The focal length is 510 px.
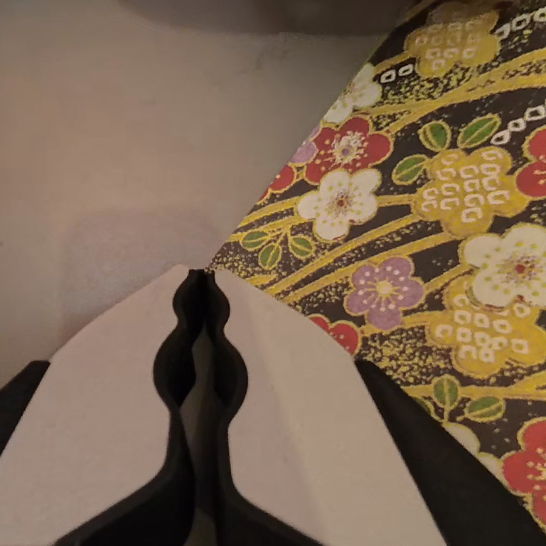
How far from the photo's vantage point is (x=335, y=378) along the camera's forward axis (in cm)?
9.2

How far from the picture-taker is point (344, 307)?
0.129 m

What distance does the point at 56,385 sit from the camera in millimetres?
82

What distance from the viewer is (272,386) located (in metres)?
0.088

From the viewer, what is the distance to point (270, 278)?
13.9 cm

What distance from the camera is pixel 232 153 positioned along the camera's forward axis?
153 millimetres

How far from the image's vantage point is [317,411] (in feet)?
0.274
